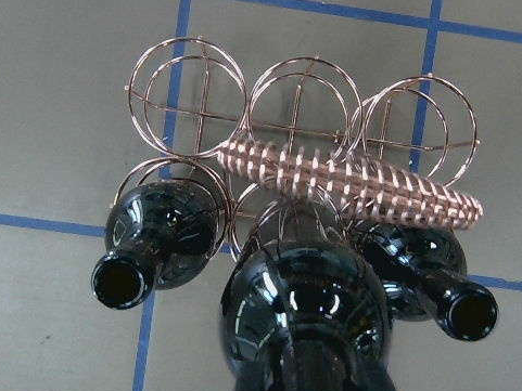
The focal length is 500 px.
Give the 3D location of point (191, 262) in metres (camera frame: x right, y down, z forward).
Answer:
(-0.043, 0.042, 0.314)

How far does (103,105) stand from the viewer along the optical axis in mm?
479

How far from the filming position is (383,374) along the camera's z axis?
5.56 inches

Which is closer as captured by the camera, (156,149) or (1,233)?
(156,149)

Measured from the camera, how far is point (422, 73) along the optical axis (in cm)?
47.6

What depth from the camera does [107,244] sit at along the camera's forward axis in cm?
32.3

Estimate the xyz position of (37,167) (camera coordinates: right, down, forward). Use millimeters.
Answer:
(-212, -27, 482)

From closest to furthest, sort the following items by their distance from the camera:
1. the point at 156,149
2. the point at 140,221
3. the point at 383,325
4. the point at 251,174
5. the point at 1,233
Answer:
the point at 251,174, the point at 383,325, the point at 140,221, the point at 156,149, the point at 1,233

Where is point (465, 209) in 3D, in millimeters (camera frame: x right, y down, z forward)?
(70, 5, 171)

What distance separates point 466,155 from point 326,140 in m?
0.14

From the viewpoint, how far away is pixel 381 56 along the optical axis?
475 millimetres

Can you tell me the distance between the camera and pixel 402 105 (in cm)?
47.8

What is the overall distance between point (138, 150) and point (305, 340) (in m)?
0.36

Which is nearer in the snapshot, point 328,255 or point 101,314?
point 328,255

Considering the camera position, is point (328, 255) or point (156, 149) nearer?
point (328, 255)

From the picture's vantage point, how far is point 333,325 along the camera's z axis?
0.17 meters

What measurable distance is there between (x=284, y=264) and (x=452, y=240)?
17.2 cm

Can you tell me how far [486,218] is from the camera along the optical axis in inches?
19.09

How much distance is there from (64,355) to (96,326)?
0.140 ft

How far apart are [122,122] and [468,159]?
1.072 ft

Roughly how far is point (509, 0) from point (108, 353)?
515 mm

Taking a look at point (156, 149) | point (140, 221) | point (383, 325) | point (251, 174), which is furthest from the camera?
point (156, 149)

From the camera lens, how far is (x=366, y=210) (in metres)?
0.17
